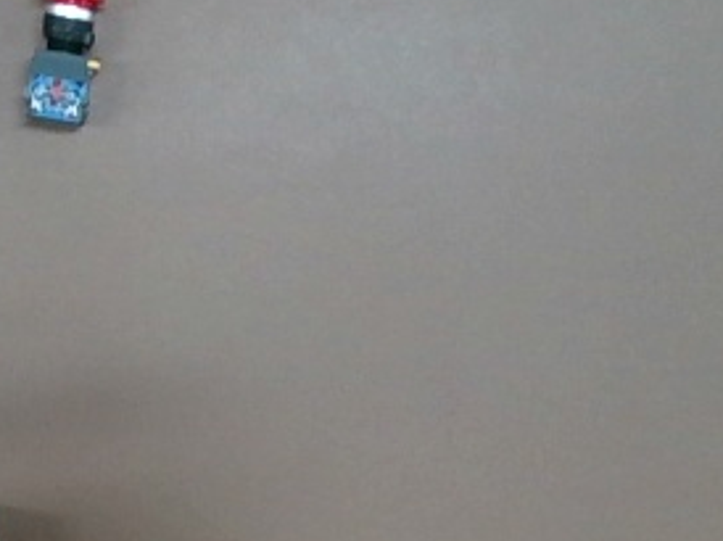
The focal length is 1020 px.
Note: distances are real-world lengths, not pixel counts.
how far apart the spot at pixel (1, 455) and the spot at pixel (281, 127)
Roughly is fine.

~272 millimeters

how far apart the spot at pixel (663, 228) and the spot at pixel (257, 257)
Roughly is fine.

~256 millimeters

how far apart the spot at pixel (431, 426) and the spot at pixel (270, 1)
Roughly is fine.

~283 millimeters

